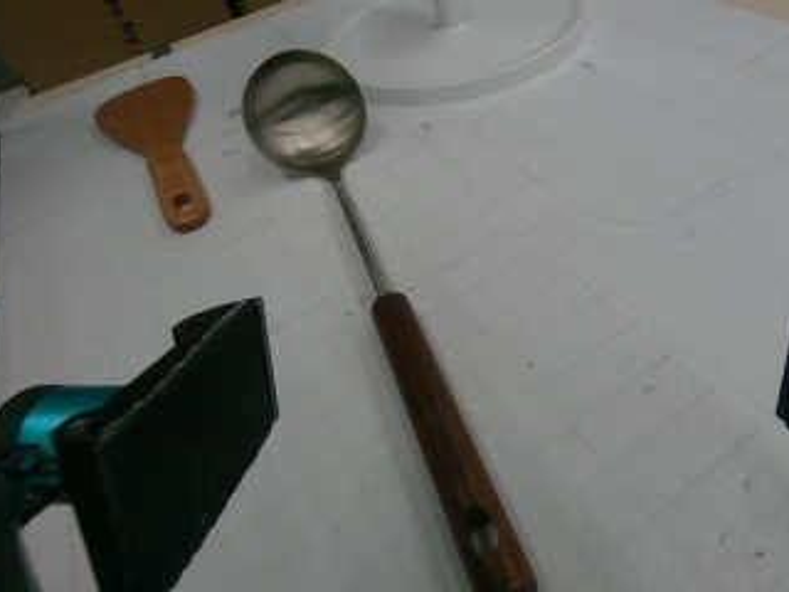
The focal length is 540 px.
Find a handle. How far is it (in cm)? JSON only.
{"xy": [491, 553], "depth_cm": 14.8}
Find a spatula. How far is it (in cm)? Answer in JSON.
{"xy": [144, 117], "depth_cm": 40.0}
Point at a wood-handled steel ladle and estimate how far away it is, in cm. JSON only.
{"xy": [304, 97], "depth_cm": 30.9}
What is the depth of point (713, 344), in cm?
20.2
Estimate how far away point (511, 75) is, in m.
0.355
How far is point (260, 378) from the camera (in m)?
0.080
